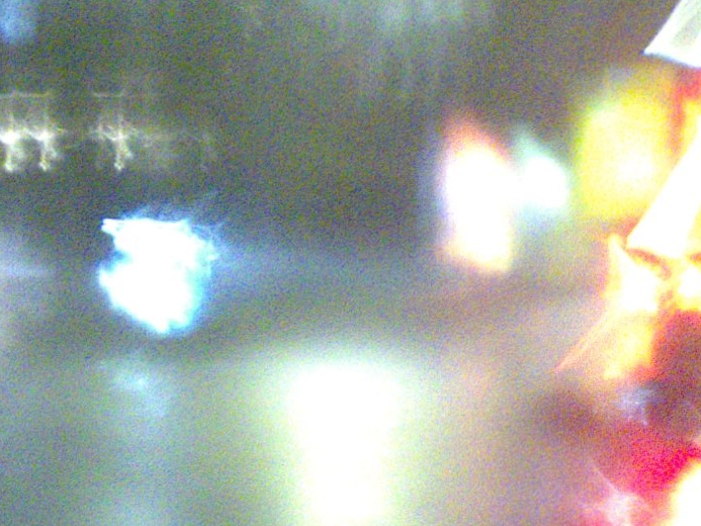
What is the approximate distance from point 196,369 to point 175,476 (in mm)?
1790

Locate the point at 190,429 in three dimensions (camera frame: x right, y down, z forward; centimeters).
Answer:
(-264, 272, 5574)

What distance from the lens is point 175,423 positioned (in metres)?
55.6

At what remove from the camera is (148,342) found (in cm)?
5582

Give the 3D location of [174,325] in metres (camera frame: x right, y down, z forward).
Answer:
(-2.90, 1.03, 55.82)

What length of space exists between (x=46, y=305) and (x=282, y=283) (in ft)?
12.8

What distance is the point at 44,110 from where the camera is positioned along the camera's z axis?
56.1 meters

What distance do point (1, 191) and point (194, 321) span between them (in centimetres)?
386

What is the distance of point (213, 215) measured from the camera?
55811mm

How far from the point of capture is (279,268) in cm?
5589

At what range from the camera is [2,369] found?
56.0 meters

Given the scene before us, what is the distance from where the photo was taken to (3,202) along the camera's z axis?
184 feet

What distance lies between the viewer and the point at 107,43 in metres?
56.2

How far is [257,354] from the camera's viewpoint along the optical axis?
183 feet

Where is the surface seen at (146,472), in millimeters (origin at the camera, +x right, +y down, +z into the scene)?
(-3348, 3420, 55749)
